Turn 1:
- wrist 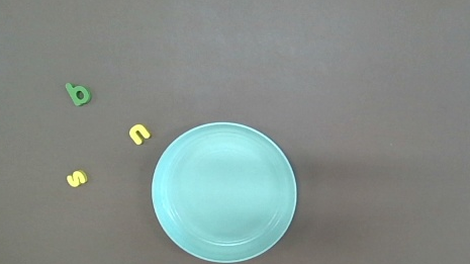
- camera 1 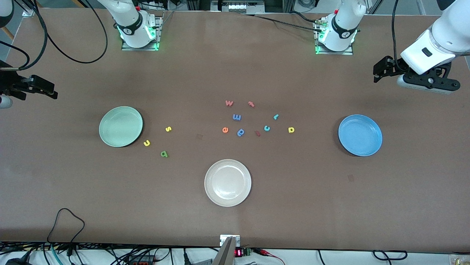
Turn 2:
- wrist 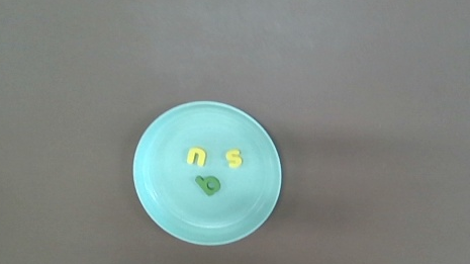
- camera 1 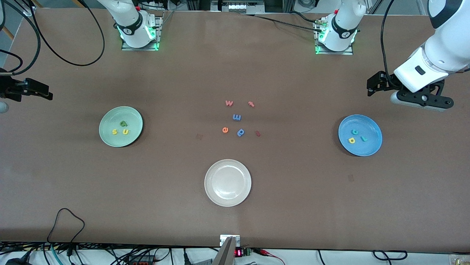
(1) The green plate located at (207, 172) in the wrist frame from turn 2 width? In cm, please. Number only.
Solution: 20.1
